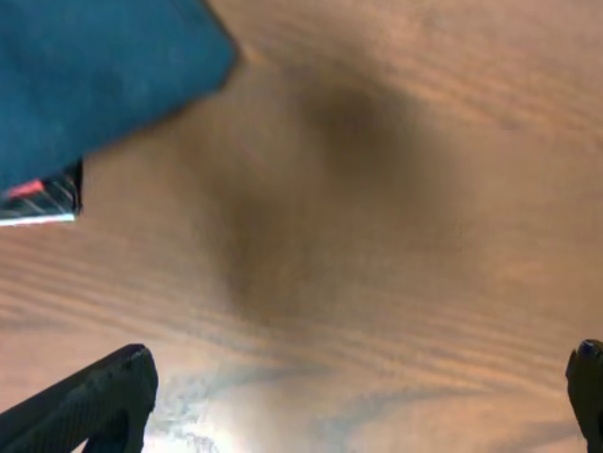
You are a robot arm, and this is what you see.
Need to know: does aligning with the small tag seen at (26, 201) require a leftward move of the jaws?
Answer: Yes
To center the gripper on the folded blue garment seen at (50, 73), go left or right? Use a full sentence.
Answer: Aligning the TCP with the folded blue garment seen at (50, 73) requires a shift to the left.
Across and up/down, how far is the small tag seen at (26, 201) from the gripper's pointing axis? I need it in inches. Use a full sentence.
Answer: It's 7.1 in to the left and 1.0 in down in the gripper's frame.
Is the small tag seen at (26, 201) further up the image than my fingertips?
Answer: Yes.
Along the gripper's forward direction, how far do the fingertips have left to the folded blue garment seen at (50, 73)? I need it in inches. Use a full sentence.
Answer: Projected onto the approach axis, the distance from the fingertips to the folded blue garment seen at (50, 73) comes to 5.1 in.
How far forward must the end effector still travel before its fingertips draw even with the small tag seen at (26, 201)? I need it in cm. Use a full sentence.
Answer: In the gripper's forward direction, the gap from the tips to the small tag seen at (26, 201) measures 14.0 cm.
